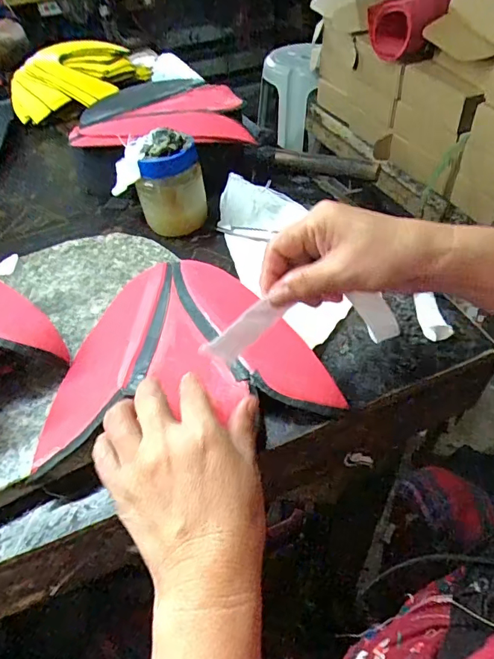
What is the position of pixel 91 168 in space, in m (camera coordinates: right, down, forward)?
(-0.224, -0.231, 0.677)

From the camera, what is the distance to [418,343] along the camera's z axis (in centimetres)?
40.7

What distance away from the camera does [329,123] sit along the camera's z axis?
4.786 ft

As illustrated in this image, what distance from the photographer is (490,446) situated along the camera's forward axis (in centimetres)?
110.4

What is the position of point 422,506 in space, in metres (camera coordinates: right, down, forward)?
(0.207, 0.210, 0.558)

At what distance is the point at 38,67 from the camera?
87.9 centimetres

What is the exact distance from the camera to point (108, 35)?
1.764 meters

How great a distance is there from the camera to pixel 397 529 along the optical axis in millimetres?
571

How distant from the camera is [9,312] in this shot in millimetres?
385

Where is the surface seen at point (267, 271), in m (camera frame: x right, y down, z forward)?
(0.014, -0.040, 0.327)

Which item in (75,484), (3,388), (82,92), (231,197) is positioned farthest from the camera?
(82,92)

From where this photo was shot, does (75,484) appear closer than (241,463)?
No

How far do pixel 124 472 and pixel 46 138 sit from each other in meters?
0.734

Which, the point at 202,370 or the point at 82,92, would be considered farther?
the point at 82,92

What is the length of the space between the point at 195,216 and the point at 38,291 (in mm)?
193

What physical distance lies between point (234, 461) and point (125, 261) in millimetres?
301

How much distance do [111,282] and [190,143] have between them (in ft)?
0.574

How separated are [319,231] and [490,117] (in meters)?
0.691

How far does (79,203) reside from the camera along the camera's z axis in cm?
62.9

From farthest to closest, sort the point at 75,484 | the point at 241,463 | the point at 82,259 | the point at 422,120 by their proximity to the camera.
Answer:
1. the point at 422,120
2. the point at 82,259
3. the point at 75,484
4. the point at 241,463

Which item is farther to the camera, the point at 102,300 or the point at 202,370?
the point at 102,300

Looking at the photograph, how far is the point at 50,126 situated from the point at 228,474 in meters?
0.801

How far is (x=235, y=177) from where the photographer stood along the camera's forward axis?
59.4cm
